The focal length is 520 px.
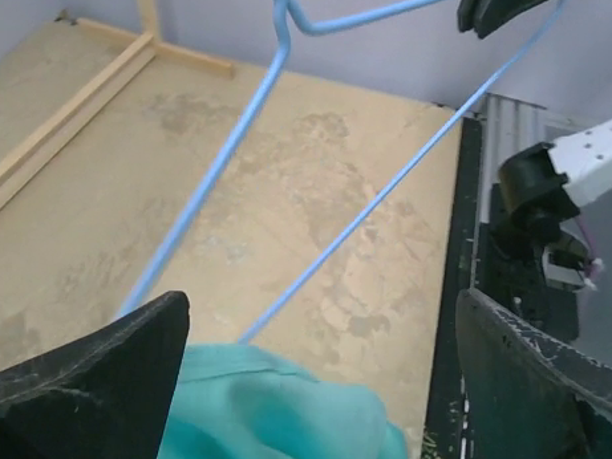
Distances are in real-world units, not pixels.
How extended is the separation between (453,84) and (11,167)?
0.637 meters

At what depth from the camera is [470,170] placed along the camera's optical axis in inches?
28.64

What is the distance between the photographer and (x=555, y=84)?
2.511ft

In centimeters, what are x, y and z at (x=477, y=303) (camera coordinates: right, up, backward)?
(4.3, -1.9, -12.8)

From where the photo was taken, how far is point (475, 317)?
12.5 centimetres

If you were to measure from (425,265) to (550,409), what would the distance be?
1.831ft

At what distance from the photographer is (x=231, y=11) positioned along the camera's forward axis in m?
0.829

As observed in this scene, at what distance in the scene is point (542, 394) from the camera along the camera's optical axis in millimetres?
84

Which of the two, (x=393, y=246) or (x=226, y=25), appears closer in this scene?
(x=393, y=246)

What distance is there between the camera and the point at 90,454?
3.76 inches

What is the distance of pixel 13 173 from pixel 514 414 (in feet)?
2.272

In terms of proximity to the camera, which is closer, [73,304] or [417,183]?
[73,304]

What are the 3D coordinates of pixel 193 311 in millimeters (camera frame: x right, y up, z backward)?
(-122, -89, -580)

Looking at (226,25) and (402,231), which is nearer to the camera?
(402,231)

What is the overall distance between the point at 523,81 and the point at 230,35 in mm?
485

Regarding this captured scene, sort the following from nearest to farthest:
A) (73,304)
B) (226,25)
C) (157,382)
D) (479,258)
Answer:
(157,382)
(73,304)
(479,258)
(226,25)

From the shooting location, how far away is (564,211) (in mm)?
525

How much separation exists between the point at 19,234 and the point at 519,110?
728mm

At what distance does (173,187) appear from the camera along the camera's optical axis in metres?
0.681

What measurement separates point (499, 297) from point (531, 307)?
37mm

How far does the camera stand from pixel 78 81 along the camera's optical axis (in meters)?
0.797

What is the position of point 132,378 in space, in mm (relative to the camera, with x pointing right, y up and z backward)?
(-36, -31, -112)

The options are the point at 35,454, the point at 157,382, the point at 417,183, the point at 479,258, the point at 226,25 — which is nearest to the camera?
the point at 35,454
